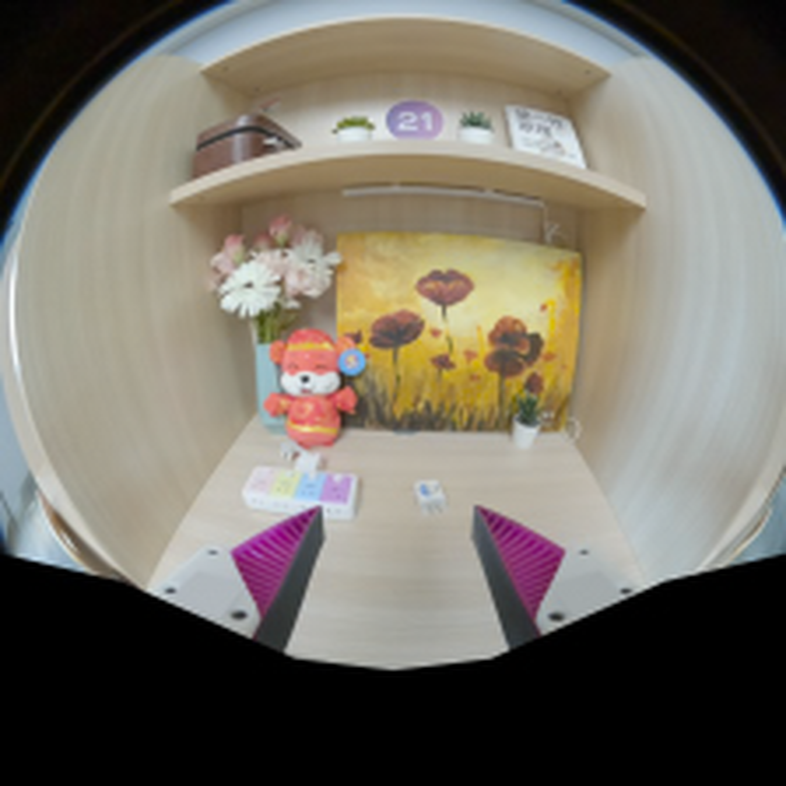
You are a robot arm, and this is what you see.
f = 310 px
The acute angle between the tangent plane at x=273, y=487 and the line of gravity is 89°.
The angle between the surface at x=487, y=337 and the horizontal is 80°.
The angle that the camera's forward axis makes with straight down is 62°.
